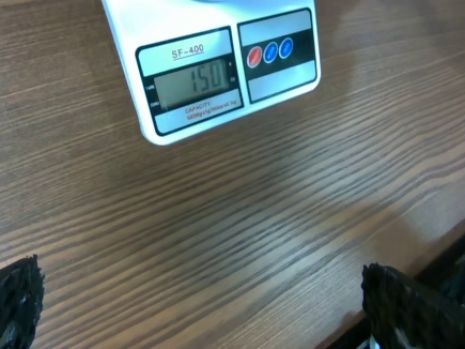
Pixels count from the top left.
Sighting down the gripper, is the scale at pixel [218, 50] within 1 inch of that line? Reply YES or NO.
NO
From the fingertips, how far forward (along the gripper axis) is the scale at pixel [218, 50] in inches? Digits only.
6.3
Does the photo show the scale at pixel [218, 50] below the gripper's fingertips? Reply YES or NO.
NO
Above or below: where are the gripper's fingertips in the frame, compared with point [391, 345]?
above
